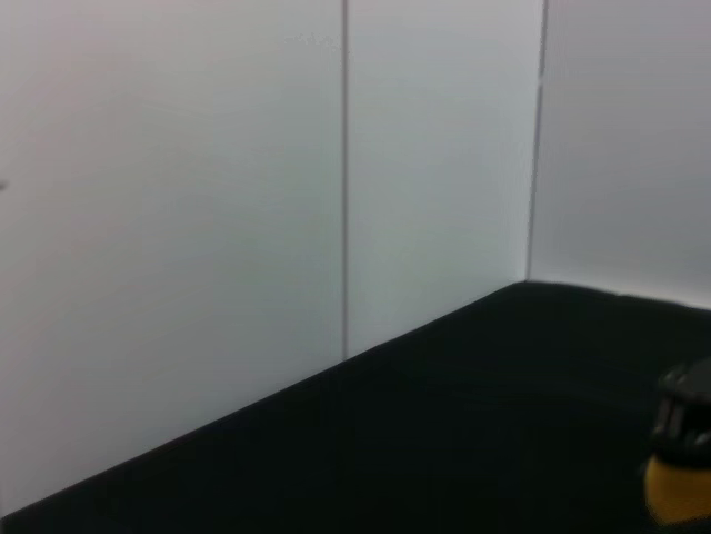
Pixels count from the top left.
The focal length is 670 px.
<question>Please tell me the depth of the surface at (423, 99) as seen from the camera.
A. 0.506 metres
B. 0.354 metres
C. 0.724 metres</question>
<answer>C</answer>
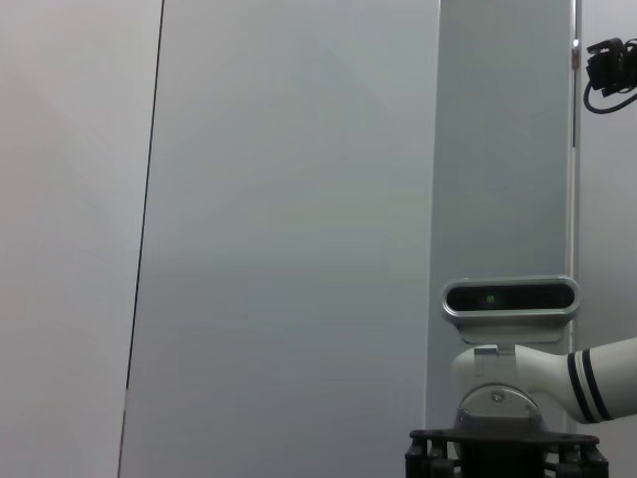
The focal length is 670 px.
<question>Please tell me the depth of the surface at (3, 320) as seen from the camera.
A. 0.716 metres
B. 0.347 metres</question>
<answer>A</answer>
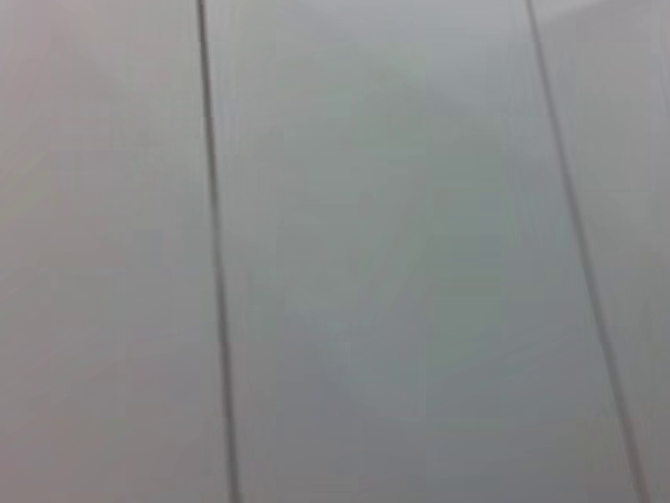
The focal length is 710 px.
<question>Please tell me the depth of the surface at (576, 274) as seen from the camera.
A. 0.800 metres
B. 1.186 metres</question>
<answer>A</answer>
